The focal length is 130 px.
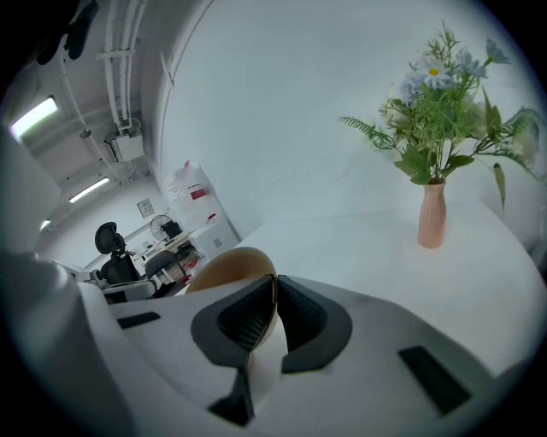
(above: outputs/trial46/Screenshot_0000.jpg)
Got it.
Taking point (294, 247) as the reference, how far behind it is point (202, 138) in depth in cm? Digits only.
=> 32.6
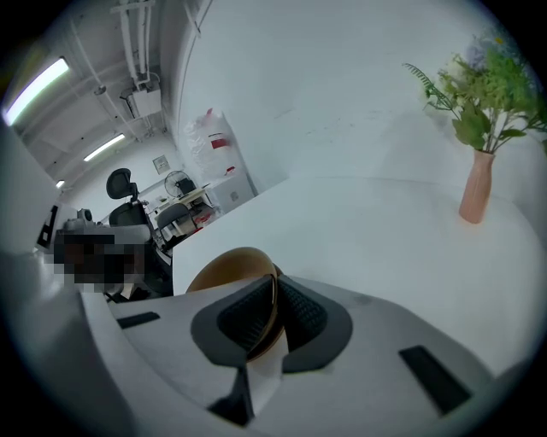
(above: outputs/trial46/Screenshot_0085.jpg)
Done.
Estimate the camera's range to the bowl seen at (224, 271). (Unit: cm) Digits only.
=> 14.8
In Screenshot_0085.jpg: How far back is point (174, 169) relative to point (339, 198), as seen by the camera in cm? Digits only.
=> 353.1
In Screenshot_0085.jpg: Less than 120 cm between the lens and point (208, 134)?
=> Yes.
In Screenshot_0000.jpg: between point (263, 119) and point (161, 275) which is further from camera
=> point (161, 275)
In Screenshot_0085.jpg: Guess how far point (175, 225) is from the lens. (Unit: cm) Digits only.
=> 253.2
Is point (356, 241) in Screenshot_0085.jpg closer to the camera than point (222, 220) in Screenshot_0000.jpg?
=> Yes.
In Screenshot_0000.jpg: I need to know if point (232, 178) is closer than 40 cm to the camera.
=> No.
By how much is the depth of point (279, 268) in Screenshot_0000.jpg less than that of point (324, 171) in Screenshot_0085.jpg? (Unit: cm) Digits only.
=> 16.2
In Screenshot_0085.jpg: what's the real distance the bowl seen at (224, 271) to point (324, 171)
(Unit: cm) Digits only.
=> 50.7
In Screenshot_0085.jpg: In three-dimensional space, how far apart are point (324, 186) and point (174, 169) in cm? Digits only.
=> 539.6
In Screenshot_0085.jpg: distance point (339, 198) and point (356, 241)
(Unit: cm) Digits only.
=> 16.8
